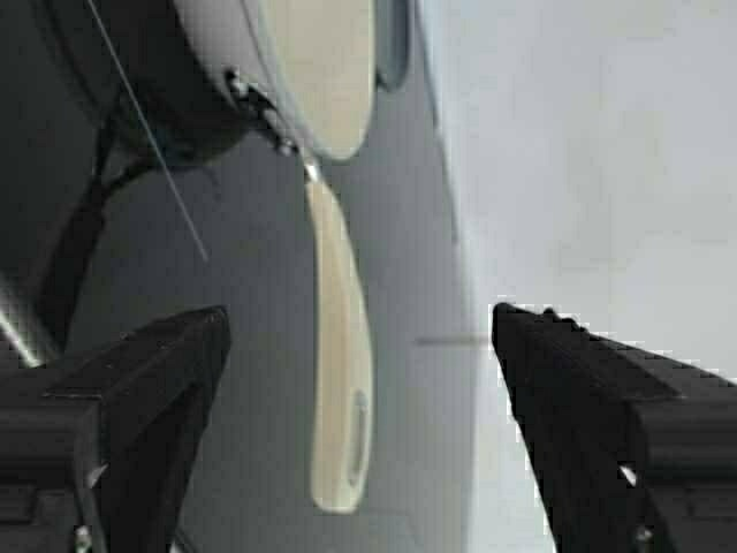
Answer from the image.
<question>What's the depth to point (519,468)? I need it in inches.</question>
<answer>41.9 in or so.</answer>
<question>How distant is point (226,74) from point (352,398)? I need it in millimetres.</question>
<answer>I get 112 mm.</answer>
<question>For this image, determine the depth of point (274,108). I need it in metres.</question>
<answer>Somewhere near 0.242 m.</answer>
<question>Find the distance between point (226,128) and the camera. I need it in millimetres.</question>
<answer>About 273 mm.</answer>
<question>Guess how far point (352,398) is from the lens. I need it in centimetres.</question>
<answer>It's roughly 19.4 cm from the lens.</answer>
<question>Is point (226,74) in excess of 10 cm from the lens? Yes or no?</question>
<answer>yes</answer>
